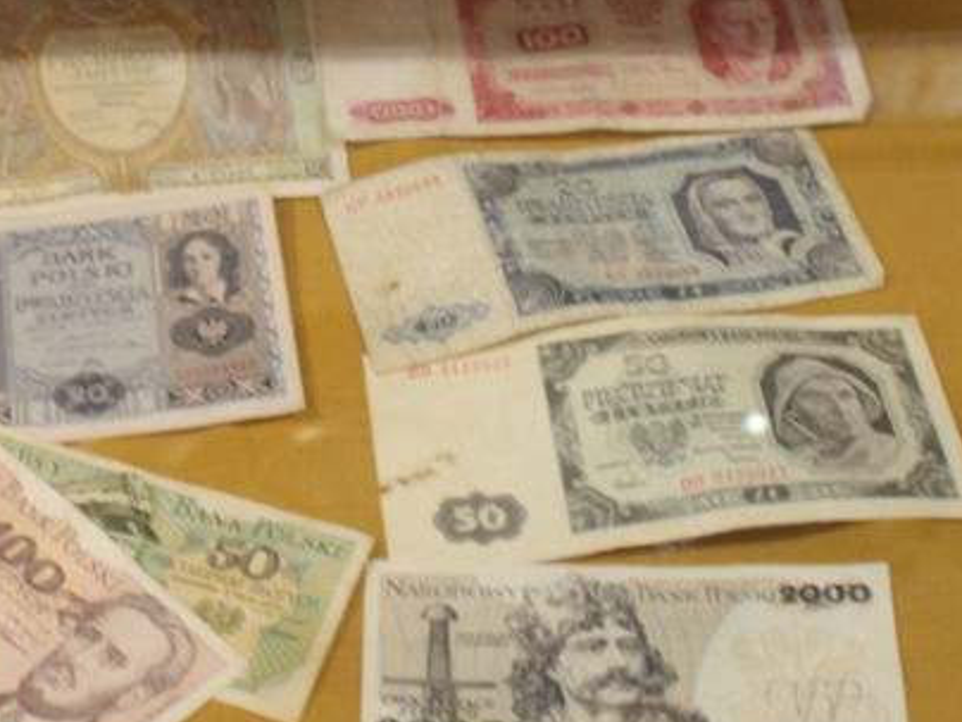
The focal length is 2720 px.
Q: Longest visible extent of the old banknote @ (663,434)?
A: Best guess, 15.7cm.
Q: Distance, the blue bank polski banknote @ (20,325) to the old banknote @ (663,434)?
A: roughly 18.1cm
